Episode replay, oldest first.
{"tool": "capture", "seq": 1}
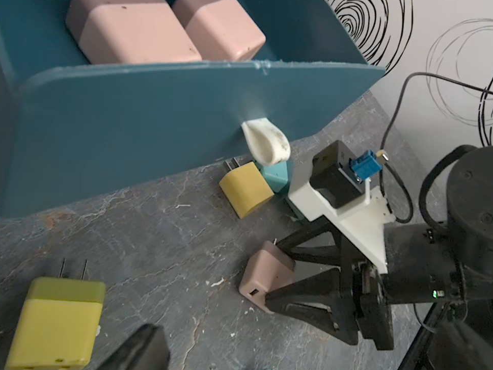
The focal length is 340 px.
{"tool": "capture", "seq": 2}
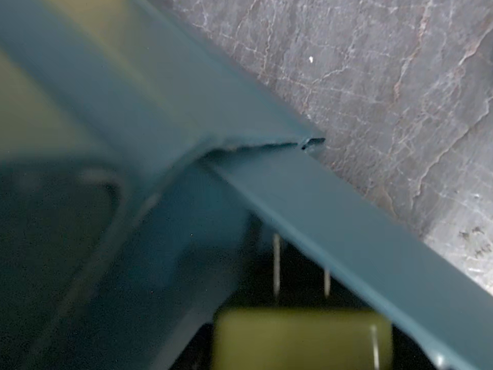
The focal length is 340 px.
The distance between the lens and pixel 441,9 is 5.8 inches.
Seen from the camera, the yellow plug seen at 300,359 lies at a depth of 3.1 inches.
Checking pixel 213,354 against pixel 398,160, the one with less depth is pixel 213,354.
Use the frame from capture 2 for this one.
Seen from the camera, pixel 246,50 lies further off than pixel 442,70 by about 1.3 inches.
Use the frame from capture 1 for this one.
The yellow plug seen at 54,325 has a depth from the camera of 9.1 inches.
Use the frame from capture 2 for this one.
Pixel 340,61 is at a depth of 6.6 inches.
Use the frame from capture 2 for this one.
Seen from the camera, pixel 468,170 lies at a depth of 6.1 inches.
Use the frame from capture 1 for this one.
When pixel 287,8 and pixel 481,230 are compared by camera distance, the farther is pixel 287,8.
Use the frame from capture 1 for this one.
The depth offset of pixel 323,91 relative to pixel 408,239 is -3.4 inches.
